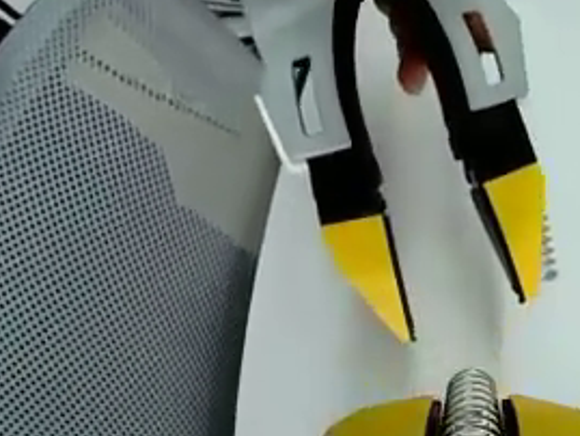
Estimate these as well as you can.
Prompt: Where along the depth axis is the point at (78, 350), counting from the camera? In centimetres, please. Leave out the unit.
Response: 21.1

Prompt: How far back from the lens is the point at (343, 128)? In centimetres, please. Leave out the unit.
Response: 14.0

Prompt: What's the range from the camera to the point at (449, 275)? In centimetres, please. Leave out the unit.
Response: 22.6

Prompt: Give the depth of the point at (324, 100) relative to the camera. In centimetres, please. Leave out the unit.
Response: 14.0

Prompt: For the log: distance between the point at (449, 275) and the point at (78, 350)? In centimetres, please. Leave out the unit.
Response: 20.0

